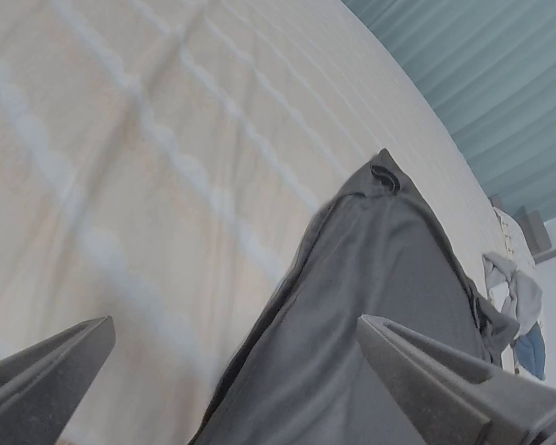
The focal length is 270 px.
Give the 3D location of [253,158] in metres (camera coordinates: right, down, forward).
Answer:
(-0.018, -0.050, 0.200)

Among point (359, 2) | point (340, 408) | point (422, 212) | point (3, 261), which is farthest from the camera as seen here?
point (359, 2)

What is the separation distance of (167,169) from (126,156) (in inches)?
1.02

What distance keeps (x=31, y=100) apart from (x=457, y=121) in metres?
1.769

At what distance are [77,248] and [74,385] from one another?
0.066m

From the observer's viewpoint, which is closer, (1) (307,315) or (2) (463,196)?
(1) (307,315)

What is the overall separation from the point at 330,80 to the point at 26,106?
0.384 metres

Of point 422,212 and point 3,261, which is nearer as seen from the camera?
point 3,261

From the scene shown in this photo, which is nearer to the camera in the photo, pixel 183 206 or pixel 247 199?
pixel 183 206

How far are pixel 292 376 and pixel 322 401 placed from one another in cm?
3.3

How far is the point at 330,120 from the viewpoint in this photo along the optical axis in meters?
0.312

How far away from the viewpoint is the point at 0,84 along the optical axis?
87mm

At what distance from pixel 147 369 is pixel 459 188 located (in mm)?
874

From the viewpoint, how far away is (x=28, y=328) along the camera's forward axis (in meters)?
0.079

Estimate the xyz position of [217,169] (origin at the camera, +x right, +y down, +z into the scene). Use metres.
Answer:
(-0.041, -0.036, 0.174)

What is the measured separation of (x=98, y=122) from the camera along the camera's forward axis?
125mm

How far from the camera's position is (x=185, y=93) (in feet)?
0.581

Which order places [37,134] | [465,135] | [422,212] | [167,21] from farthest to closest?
[465,135] → [422,212] → [167,21] → [37,134]

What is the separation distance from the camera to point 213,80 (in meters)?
0.203

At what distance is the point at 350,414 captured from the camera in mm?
173

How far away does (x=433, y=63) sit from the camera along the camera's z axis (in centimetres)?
119.6

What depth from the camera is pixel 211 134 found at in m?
0.181

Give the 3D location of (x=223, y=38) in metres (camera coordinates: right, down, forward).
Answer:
(-0.052, -0.195, 0.237)
